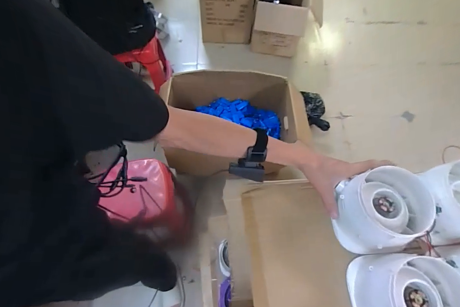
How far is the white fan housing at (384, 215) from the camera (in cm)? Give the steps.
Edge pixels: (332, 219), (435, 219)
True span ~ 17.4 cm
Span in the image = 435 - 332 = 103 px
Focal length ~ 250 px
Distance = focal length * true span / span in the image = 250 * 17.4 / 103 = 42.2 cm
